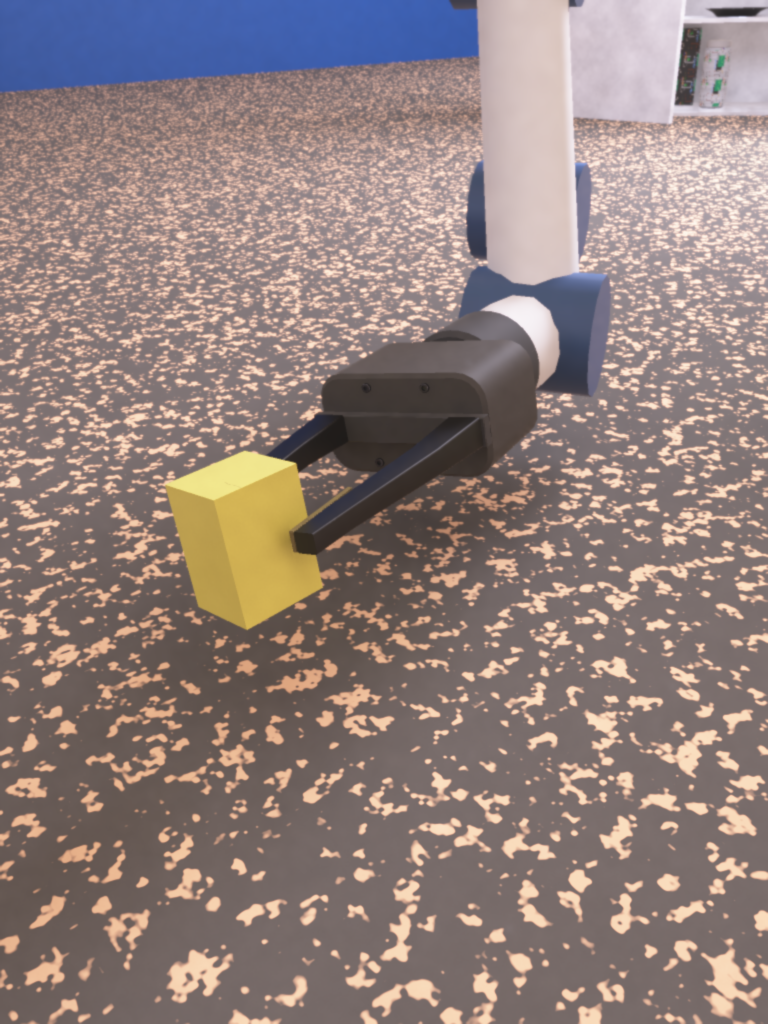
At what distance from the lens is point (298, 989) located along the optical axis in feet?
0.988

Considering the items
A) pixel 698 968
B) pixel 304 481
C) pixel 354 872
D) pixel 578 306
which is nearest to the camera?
pixel 698 968

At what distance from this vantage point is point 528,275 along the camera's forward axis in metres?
0.594

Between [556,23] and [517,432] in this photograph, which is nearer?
[517,432]

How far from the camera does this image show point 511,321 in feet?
1.787

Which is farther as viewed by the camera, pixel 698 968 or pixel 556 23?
pixel 556 23

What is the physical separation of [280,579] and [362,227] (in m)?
0.990

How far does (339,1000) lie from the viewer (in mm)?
298

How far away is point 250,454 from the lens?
0.393m

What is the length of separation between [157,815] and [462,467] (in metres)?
0.219

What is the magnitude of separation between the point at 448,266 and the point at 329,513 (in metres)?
0.766

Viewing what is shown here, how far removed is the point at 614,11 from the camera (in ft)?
6.965

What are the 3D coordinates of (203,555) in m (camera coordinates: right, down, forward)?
(-0.071, 0.017, 0.375)

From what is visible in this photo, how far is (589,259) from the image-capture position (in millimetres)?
1099

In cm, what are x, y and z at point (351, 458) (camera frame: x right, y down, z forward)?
(-1.8, -2.9, 51.1)

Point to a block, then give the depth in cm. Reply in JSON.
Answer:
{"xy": [243, 537], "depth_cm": 36.3}

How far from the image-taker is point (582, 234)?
76.8cm

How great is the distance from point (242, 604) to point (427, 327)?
572 mm
